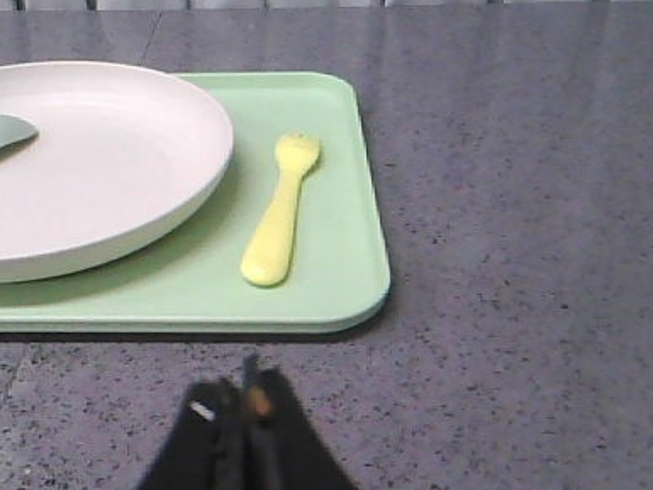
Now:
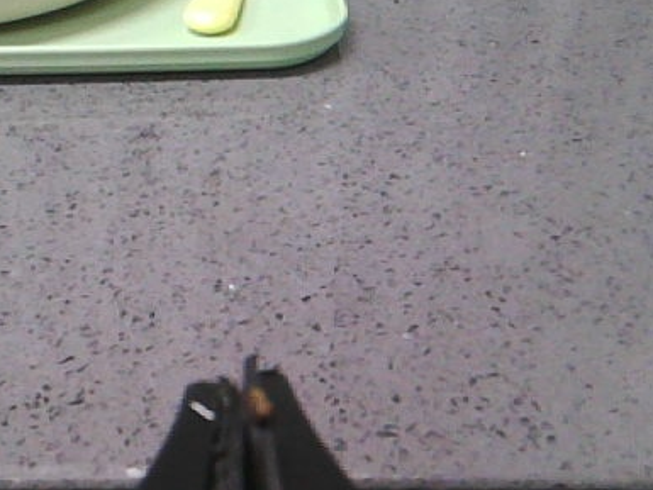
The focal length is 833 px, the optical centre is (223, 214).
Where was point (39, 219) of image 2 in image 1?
out of view
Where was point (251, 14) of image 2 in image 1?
[301, 256]
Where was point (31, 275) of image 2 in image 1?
out of view
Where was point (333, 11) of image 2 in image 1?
[377, 267]
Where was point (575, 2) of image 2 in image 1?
[603, 252]
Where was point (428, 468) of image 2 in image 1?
out of view
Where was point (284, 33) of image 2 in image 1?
[331, 286]
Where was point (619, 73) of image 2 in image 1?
[643, 355]
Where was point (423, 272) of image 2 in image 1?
out of view
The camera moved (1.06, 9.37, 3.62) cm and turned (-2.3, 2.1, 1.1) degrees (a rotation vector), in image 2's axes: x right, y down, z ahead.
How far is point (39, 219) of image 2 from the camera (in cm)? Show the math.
Same point in image 1: out of view, so can't triangulate
Estimated depth ≈ 25.0 cm
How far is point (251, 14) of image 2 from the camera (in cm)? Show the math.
Same point in image 1: (301, 256)
Lens distortion: small
Corrected for the turn = (301, 256) rotated by (2.3, -2.1, -1.1) degrees = (271, 221)
Shift in y = 221 - 14 = 207 px
Pixels from centre = 221 - 214 = 7 px
Depth = (focal length × move down - pixels from centre × move ahead) / shift = (833 × 9.37 - 7 × 3.62) / 207 = (7805.21 - 25.34) / 207 = 7779.87 / 207 = 37.6 cm
